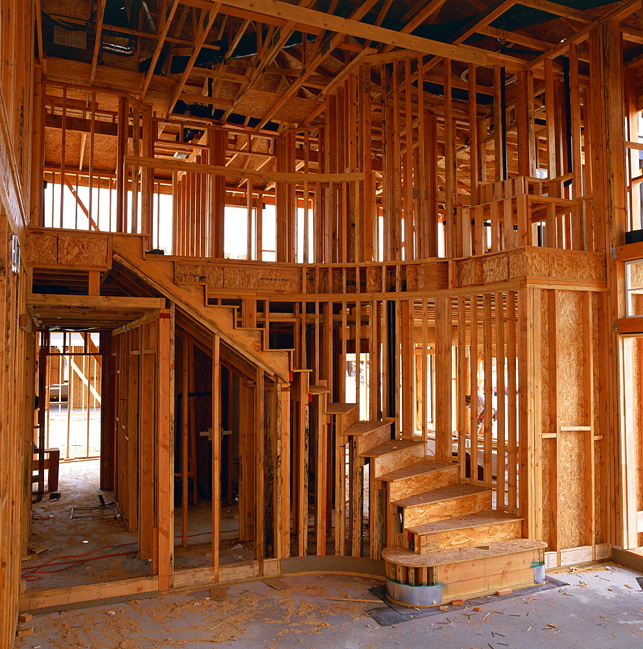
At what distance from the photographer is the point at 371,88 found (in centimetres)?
994

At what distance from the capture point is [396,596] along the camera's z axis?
20.0 feet

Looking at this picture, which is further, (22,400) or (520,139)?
(520,139)

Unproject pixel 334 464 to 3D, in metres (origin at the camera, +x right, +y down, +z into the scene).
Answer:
(0.19, 2.05, 8.20)

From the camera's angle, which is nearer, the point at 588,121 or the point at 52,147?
the point at 588,121

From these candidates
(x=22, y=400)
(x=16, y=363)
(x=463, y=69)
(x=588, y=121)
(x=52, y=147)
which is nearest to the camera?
(x=16, y=363)

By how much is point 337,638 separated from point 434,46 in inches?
282

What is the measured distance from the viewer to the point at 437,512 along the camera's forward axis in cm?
677

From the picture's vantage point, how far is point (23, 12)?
5598 millimetres

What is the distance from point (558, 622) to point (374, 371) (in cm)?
373

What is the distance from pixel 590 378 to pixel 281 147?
7.53 metres

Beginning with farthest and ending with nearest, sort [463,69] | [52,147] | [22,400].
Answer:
1. [52,147]
2. [463,69]
3. [22,400]

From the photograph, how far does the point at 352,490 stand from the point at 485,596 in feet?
6.55

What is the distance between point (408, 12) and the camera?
27.4 feet

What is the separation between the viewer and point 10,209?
399 centimetres

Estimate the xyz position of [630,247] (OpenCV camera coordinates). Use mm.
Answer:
(3915, -974, 7102)

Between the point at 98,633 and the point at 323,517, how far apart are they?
2.84 metres

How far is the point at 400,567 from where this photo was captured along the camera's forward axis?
20.0 ft

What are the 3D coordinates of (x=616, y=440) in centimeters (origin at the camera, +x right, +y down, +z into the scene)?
(381, 149, 724)

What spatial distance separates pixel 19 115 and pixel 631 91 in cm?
879

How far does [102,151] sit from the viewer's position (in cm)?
1253

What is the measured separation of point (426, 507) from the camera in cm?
668

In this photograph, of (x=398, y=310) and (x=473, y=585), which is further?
(x=398, y=310)
